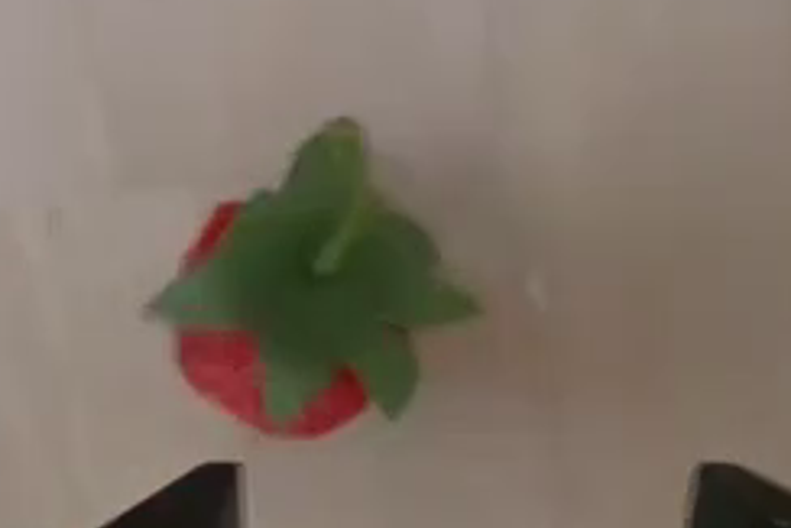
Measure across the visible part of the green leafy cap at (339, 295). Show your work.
Physical size ≈ 3.1 cm
Edges: (243, 208), (416, 365)
Size in pixels = √((416 - 243)² + (365 - 208)²) = 234 px
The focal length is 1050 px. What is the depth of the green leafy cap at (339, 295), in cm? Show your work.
Distance = focal length · physical size / size in pixels = 1050 · 3.1 / 234 = 13.9 cm
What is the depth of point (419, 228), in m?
0.145
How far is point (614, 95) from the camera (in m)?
0.135
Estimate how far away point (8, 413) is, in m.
0.173
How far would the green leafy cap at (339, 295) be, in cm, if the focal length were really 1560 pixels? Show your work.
Distance = focal length · physical size / size in pixels = 1560 · 3.1 / 234 = 20.7 cm
